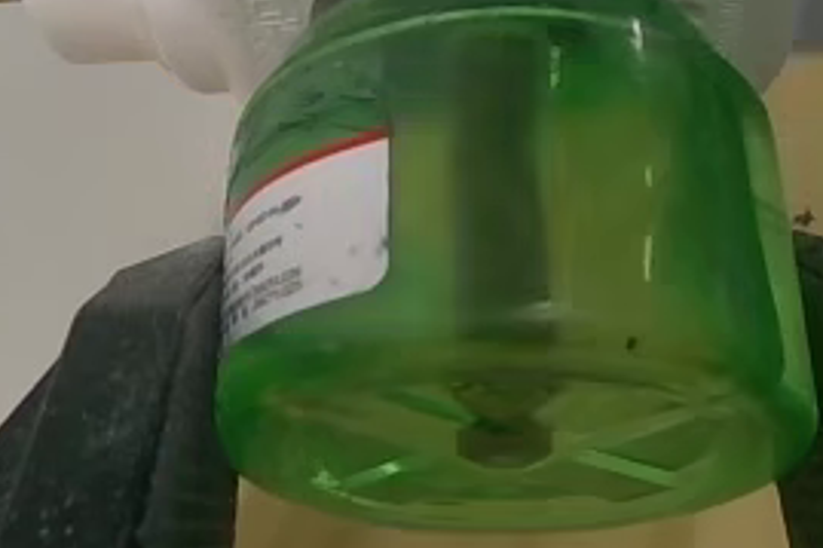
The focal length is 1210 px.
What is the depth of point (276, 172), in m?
0.078
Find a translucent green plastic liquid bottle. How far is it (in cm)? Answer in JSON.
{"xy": [512, 307], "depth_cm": 6.8}
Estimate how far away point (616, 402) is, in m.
0.073
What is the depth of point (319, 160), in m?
0.075
